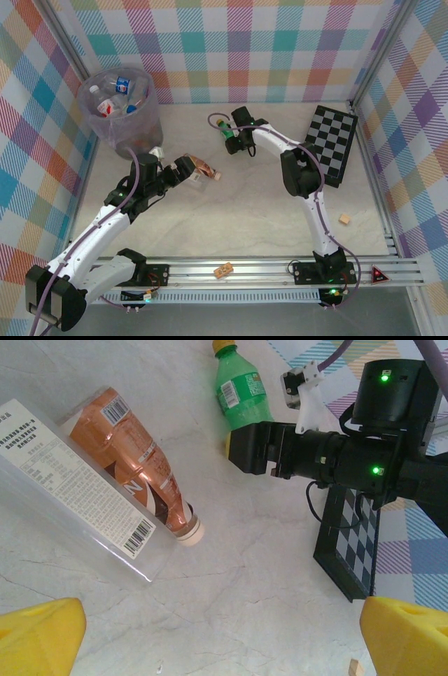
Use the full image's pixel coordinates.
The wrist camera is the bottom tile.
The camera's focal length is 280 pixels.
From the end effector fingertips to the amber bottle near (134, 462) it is 16.3 centimeters.
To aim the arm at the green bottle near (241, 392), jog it 2.8 centimeters to the right and 5.2 centimeters up.
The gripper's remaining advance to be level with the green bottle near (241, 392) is 31.2 centimeters.
